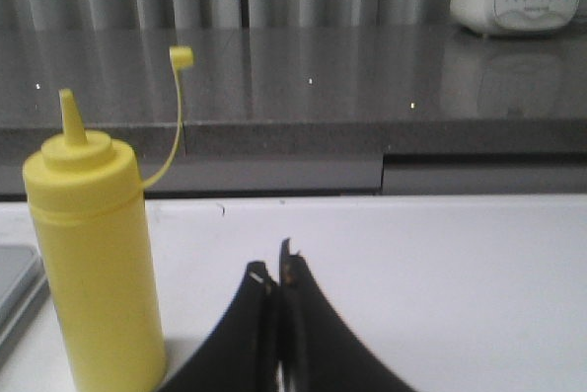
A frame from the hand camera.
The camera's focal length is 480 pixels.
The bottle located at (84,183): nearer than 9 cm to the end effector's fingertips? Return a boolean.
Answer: false
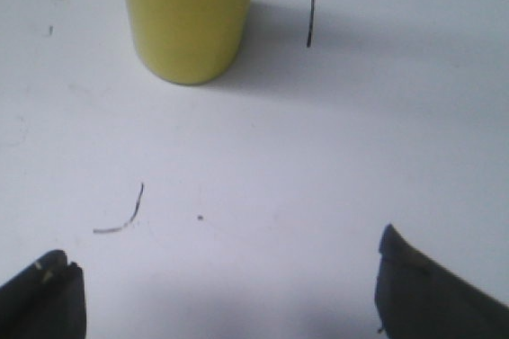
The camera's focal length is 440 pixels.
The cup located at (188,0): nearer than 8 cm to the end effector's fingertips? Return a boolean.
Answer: false
